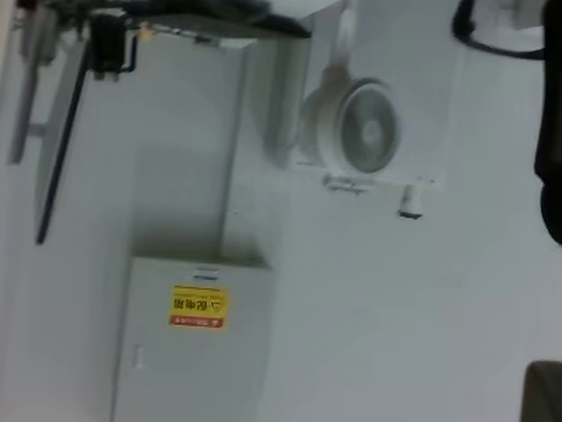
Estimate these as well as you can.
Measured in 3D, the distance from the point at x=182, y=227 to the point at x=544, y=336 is 1.32 m.
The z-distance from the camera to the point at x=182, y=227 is 2.80 m.
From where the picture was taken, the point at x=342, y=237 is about 2.89 m away.
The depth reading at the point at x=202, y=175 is 2.79 m.
